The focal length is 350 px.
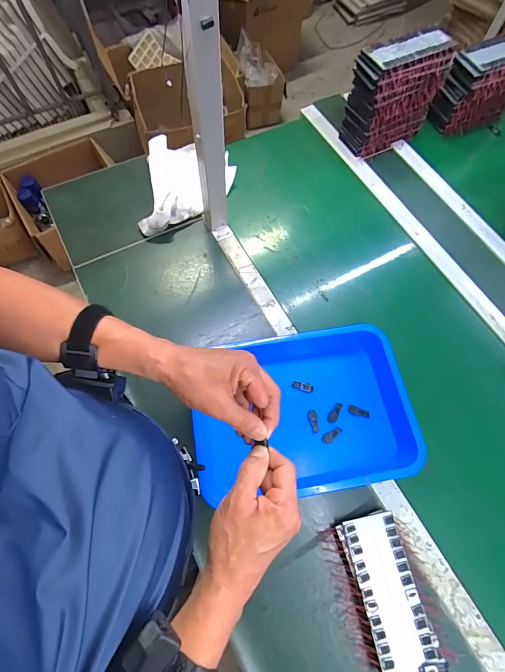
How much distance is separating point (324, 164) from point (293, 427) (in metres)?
0.65

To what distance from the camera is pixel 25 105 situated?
148.9 centimetres

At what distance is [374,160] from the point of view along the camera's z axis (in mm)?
892

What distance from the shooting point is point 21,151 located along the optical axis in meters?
1.46

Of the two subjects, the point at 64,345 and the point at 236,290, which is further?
the point at 236,290

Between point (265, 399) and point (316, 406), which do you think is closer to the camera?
point (265, 399)

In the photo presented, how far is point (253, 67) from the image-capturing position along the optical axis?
1894 mm

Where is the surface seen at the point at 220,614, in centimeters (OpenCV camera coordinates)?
(-2.8, 24.2, 30.4)

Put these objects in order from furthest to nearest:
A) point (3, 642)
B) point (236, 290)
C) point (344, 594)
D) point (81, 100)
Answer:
point (81, 100), point (236, 290), point (344, 594), point (3, 642)

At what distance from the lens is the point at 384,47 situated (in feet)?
2.54

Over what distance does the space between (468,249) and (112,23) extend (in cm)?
240.5

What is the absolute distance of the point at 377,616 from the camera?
48.8 cm

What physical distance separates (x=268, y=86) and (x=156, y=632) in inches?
85.18

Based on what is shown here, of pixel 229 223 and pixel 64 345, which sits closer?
pixel 64 345

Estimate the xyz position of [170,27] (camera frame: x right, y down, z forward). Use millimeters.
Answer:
(-419, -1573, 1783)

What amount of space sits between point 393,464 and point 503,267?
55.4 centimetres

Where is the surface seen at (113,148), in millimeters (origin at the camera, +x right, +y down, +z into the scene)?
(-607, -820, 1526)

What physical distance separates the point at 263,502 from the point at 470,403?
0.70m

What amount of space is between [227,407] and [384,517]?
0.36 m

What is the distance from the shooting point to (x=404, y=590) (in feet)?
1.65

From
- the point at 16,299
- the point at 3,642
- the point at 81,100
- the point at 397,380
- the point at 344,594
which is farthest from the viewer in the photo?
the point at 81,100

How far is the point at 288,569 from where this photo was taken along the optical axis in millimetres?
539

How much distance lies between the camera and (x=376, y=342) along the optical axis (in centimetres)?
64.4
